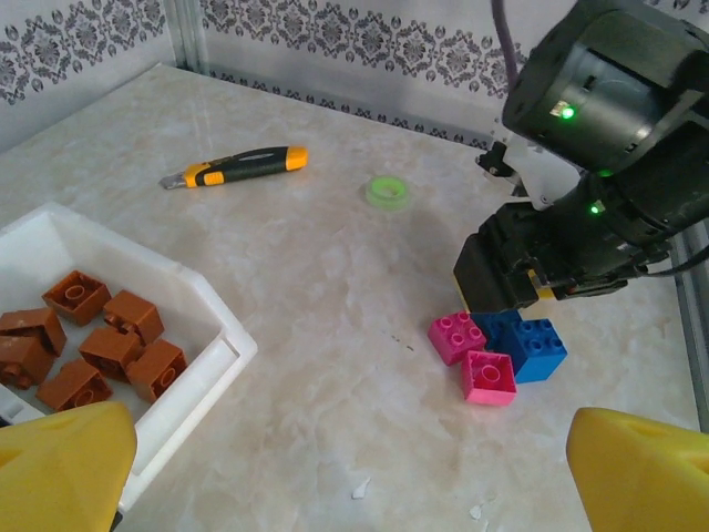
1. For someone opposite the camera, to bring the blue lego at x=532, y=346 closer to the yellow-and-black utility knife at x=238, y=166, should I say move it to your left or right?
Right.
2. In a depth map where nearer surfaces are rendered brighter, which of the yellow-and-black utility knife at x=238, y=166 or the blue lego at x=532, y=346 would appear darker?
The yellow-and-black utility knife.
3. Told to pick the object farther right in the photo, which should the robot choose: the blue lego at x=532, y=346 or the yellow-and-black utility knife at x=238, y=166?
The blue lego.
